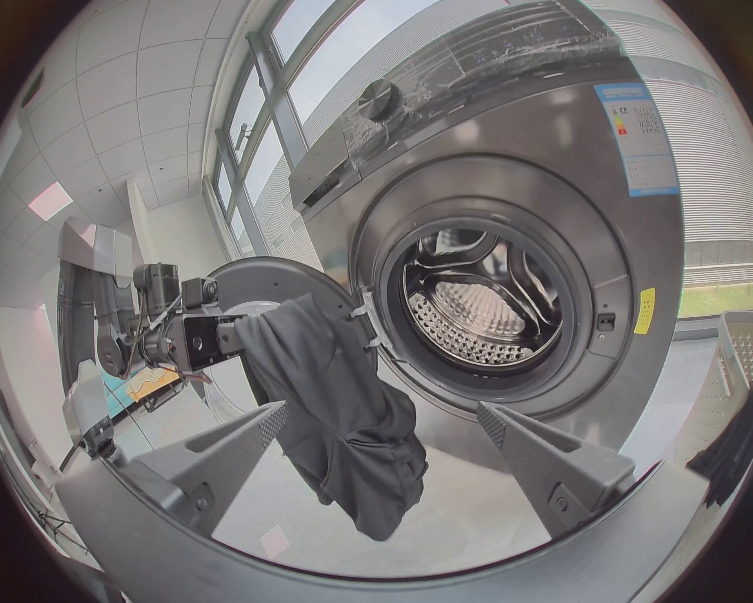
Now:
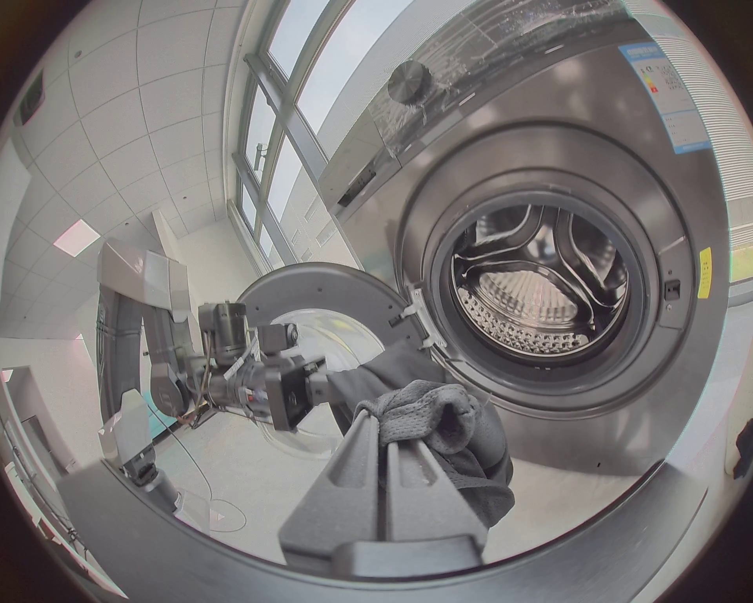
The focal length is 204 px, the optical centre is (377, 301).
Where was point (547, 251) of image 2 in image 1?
[502, 269]
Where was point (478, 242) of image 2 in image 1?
[438, 252]
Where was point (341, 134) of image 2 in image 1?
[326, 126]
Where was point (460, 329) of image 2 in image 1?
[405, 332]
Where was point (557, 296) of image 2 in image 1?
[508, 310]
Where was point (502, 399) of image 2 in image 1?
[439, 400]
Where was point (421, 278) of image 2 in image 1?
[372, 283]
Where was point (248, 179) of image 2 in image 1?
[228, 157]
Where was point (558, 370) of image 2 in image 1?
[494, 379]
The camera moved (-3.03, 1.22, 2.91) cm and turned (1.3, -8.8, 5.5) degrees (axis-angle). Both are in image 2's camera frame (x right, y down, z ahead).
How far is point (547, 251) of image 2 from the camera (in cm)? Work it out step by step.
Match in image 1: (502, 269)
Lens distortion: too large to triangulate
Estimated depth ≈ 38.7 cm
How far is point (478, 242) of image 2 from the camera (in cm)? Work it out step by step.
Match in image 1: (438, 252)
Lens distortion: too large to triangulate
Estimated depth ≈ 52.7 cm
